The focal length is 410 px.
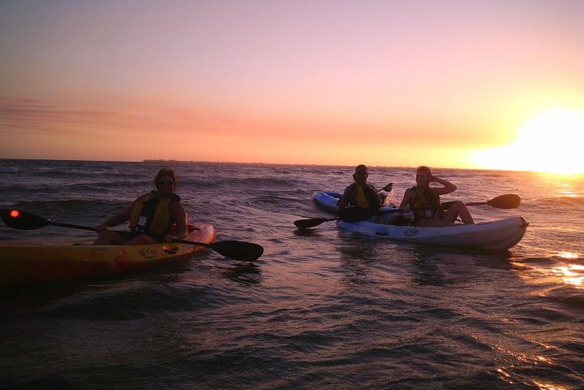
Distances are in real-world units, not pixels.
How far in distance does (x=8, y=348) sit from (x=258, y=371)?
191 centimetres

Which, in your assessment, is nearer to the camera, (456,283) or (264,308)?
(264,308)

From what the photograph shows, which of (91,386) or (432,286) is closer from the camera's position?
(91,386)

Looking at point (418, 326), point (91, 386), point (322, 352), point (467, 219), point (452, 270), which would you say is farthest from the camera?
point (467, 219)

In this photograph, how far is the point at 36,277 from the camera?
4.62m

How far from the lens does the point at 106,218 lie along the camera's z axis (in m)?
11.3

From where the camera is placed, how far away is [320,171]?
218ft

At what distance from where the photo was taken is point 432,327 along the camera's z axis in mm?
3596

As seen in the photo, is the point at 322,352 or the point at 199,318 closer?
the point at 322,352

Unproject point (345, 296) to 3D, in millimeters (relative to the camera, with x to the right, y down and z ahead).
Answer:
(596, 1125, 4562)

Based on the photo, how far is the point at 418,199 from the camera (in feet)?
27.3

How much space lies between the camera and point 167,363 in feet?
9.48

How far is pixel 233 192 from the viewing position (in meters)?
20.5

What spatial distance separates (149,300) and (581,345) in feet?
12.7

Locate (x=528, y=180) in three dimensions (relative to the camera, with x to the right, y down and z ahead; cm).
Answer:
(2779, -167, 4853)

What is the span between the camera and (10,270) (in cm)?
441

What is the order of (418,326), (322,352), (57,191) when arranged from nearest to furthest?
(322,352) → (418,326) → (57,191)

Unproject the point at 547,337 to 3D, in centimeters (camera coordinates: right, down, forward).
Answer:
(207, 115, 334)

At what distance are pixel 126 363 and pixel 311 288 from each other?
8.20 feet

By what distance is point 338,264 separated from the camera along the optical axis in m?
6.41

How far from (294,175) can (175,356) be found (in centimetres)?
3835

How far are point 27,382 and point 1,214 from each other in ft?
12.1

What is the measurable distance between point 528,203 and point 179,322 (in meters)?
18.6
